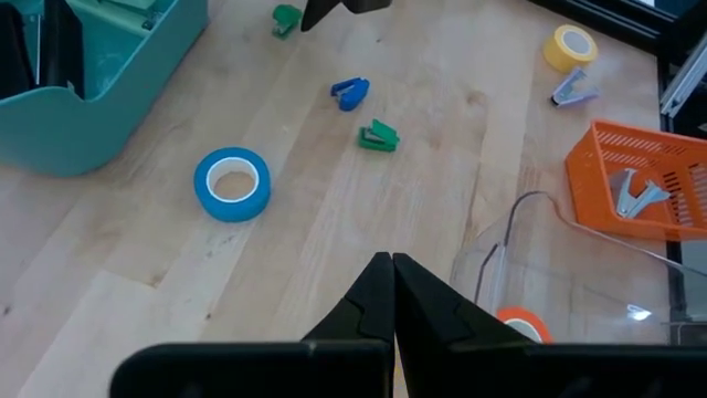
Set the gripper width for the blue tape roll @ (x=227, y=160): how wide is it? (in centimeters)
Somewhere near 6.1 cm.
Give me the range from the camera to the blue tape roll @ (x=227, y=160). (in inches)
The camera is 12.1 in from the blue tape roll @ (x=227, y=160).
